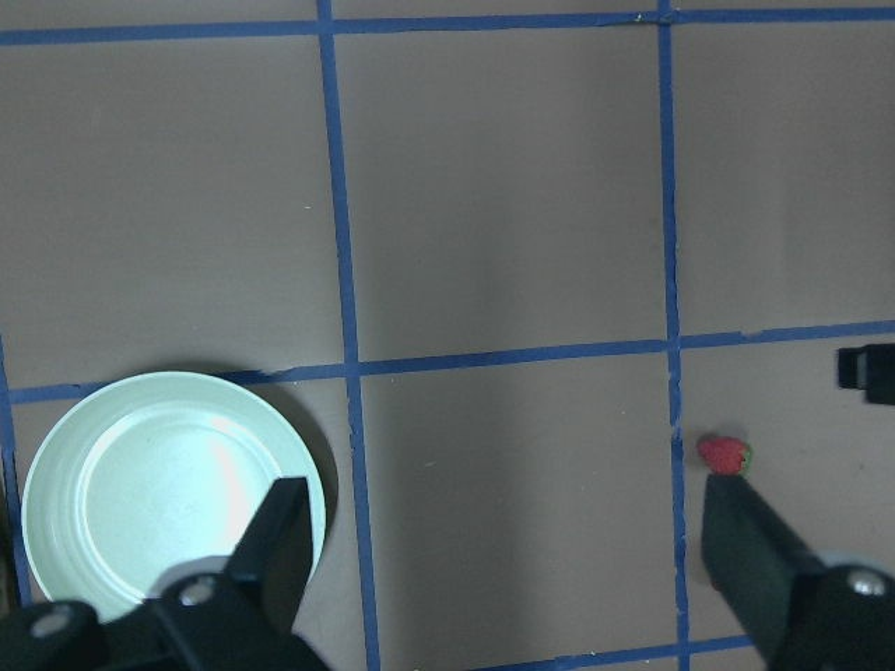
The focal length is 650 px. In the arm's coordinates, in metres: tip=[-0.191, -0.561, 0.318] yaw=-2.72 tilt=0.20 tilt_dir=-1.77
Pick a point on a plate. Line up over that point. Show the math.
Plate: pixel (150, 478)
Where the gripper would land: (433, 368)
Gap right in the image ≈ -0.199 m
Gap up in the image ≈ -0.072 m
Image right, in the arm's axes = (cos(yaw), sin(yaw)) = (cos(-2.72), sin(-2.72)) = (-0.912, -0.409)
Image up, in the arm's axes = (-sin(yaw), cos(yaw)) = (0.409, -0.912)
Move = gap right × image right + gap up × image up = -0.199 × (-0.912, -0.409) + (-0.072) × (0.409, -0.912) = (0.152, 0.147) m
New position = tip + move = (-0.191, -0.561) + (0.152, 0.147) = (-0.039, -0.414) m
Length of the move = √(0.152² + 0.147²) = 0.211 m
Lined up before moving (within 0.02 m)? 0.211 ≥ 0.02, so no
